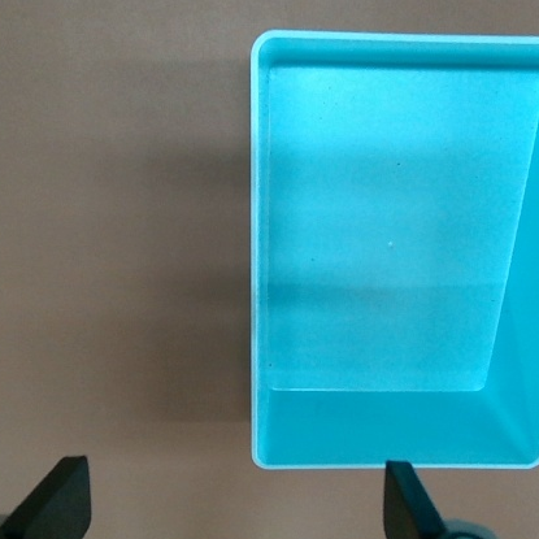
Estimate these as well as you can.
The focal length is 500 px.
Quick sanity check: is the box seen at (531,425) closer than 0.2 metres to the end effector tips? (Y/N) N
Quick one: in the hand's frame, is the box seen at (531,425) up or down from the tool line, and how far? 0.083 metres down
